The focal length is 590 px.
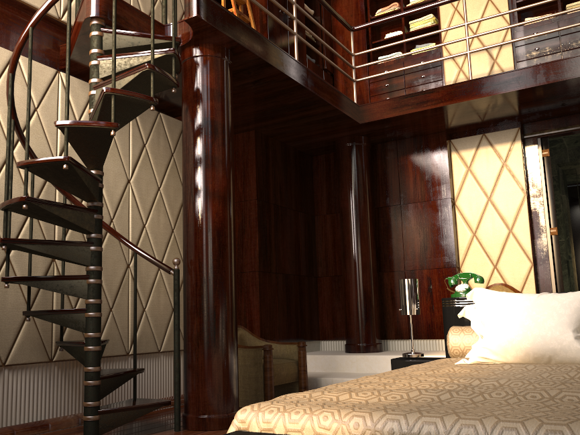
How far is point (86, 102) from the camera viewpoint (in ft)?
12.6

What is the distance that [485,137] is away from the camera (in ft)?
17.3

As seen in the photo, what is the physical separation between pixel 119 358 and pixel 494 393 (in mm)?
2983

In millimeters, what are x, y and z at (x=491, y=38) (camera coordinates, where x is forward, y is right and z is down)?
(5371, 1786, -1590)

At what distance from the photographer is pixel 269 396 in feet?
12.4

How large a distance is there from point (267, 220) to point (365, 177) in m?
0.99

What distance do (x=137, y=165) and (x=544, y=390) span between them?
11.0 feet

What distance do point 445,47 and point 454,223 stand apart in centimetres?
166

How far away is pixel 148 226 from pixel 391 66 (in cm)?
304

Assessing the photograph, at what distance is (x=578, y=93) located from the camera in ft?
15.0

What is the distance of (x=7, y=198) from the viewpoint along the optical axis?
9.27 ft

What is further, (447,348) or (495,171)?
(495,171)

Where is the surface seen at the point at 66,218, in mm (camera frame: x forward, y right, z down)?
(2862, -1088, 7)

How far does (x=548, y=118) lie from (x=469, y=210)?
3.29 feet

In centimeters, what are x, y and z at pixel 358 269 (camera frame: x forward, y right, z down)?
(521, 60, 46)

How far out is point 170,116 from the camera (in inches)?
185

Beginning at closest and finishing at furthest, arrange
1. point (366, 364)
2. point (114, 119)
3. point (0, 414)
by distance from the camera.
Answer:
point (114, 119) < point (0, 414) < point (366, 364)

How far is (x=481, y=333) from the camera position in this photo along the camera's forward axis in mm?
2279

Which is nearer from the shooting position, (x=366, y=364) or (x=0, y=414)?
(x=0, y=414)

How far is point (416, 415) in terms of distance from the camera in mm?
1172

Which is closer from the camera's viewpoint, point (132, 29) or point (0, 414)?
point (0, 414)

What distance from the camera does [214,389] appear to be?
319cm

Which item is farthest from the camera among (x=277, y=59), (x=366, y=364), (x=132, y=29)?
(x=366, y=364)
